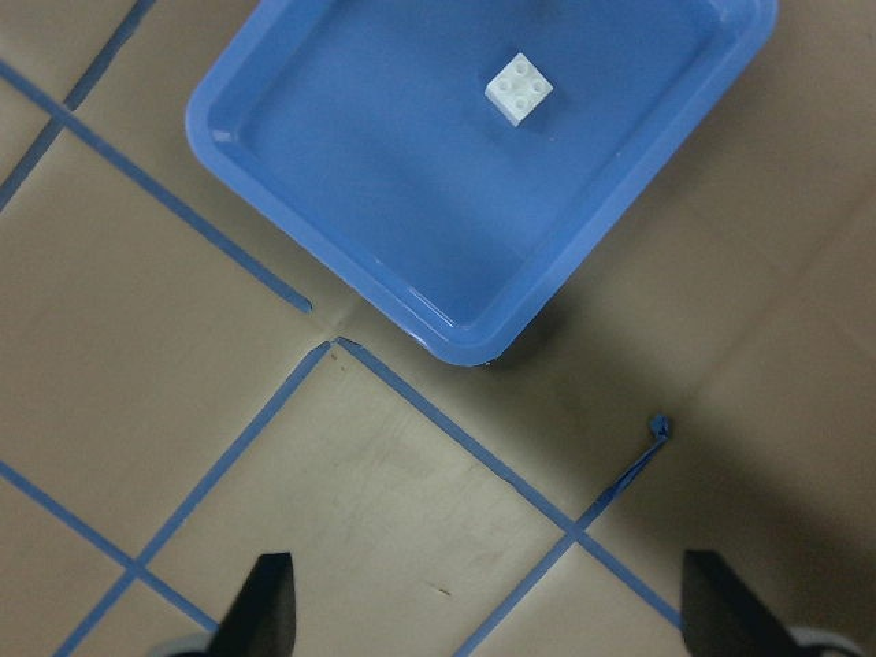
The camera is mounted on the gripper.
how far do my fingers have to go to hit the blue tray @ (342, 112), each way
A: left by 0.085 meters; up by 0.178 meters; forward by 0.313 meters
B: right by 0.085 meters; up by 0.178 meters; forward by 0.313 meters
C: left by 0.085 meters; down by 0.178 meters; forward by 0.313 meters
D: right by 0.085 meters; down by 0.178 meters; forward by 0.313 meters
A: left by 0.085 meters; up by 0.178 meters; forward by 0.313 meters

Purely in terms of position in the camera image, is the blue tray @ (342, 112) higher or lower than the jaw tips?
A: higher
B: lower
A: higher

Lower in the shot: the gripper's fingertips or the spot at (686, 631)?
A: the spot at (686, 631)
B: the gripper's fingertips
A: the spot at (686, 631)

